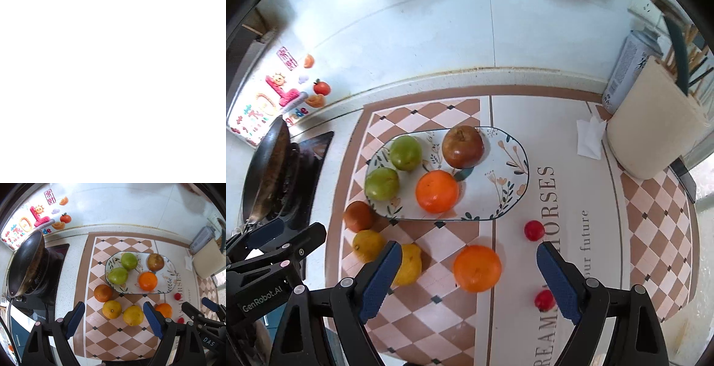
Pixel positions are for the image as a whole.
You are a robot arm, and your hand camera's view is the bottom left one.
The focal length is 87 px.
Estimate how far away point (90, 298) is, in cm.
28.6
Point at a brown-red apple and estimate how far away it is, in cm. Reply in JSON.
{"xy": [155, 262], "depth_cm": 25.8}
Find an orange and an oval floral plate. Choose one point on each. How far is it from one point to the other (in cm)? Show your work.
Orange: pixel (147, 281), depth ≈ 24.4 cm
Oval floral plate: pixel (167, 284), depth ≈ 28.3 cm
Offset across the image ≈ 10.4 cm
Depth offset = 28.3 - 24.4 = 3.9 cm
Total distance = √(offset across the image² + depth offset²) = √(10.4² + 3.9²) = 11.1 cm
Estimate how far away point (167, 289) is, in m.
0.269
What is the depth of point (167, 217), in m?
0.261
